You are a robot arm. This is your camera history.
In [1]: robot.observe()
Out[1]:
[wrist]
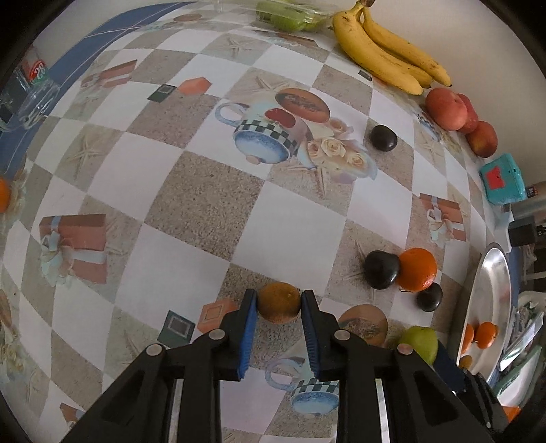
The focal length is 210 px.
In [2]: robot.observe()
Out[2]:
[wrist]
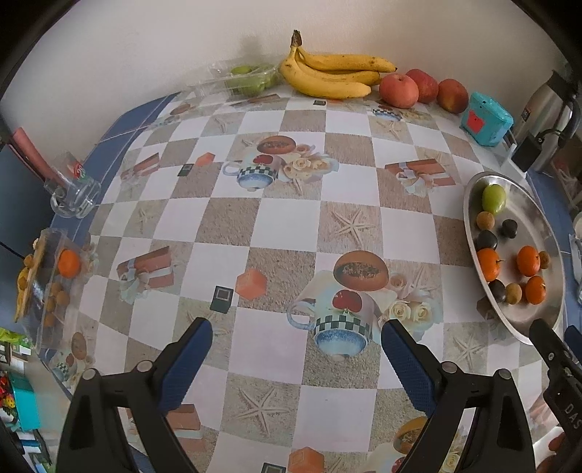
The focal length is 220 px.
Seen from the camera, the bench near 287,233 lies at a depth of 22.4 centimetres.
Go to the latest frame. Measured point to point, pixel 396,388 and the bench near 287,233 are 18.2 centimetres apart.
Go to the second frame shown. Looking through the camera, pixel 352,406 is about 15.6 centimetres away.
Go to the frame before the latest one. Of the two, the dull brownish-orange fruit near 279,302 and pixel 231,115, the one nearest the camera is the dull brownish-orange fruit near 279,302.
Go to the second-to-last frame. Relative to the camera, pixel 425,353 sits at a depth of 11.4 centimetres.
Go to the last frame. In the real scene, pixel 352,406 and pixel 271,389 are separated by 7.1 centimetres, point to point.
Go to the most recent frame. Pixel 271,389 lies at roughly 16.7 centimetres from the camera.
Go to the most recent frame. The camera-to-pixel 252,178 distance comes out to 25.7 centimetres.
